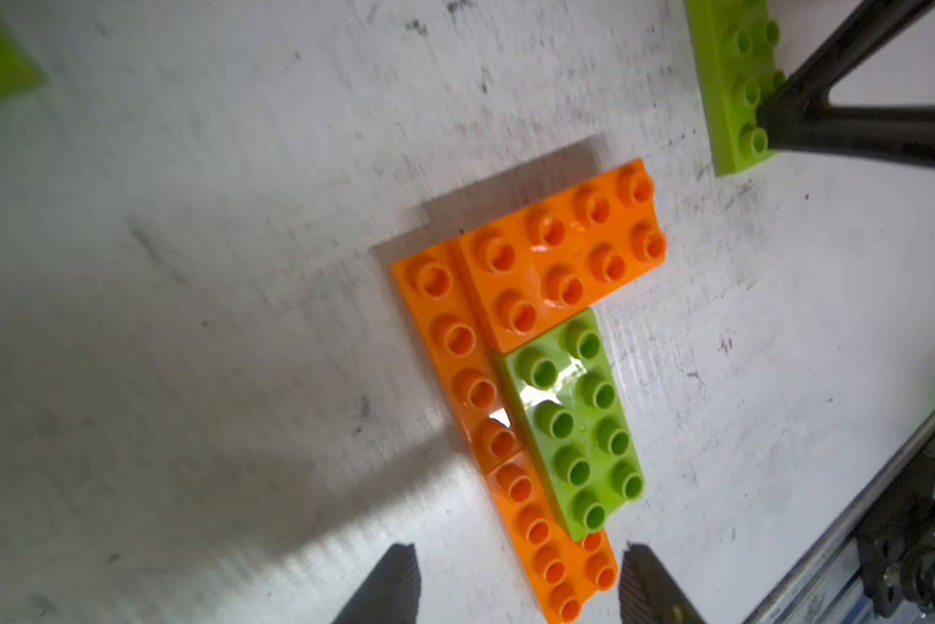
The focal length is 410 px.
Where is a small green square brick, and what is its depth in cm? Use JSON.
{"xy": [557, 375], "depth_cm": 11.4}
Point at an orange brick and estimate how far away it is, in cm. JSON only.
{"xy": [544, 260], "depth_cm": 11.3}
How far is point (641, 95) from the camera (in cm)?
14.3
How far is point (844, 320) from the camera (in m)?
0.217
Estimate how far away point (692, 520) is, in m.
0.182
